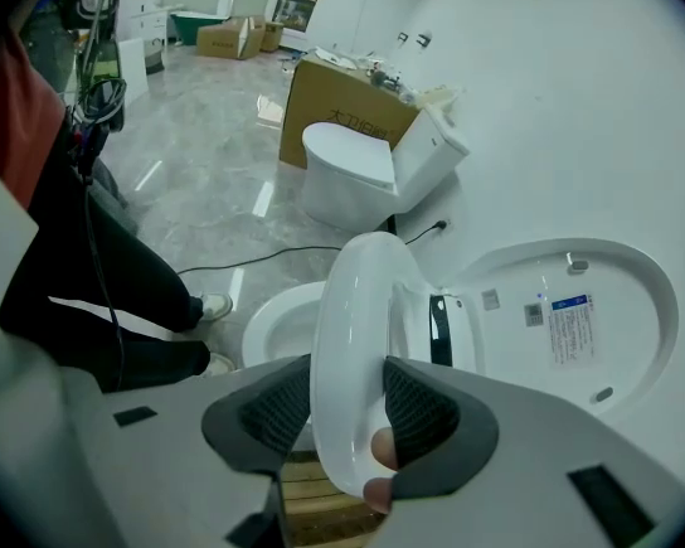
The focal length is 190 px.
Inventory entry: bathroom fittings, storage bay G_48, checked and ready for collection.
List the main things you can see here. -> Toilets, toilet seat, gripper, cardboard boxes, black cable, person's legs
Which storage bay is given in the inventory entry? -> The storage bay given is G_48.
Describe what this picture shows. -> A gripper holds a white toilet seat over an open toilet in a bright room with a shiny tiled floor, with another toilet, cardboard boxes and a person in black trousers nearby.
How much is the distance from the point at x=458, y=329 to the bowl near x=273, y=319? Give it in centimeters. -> 45.7 cm
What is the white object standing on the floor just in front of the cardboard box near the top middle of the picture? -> It is a white toilet with its lid closed.
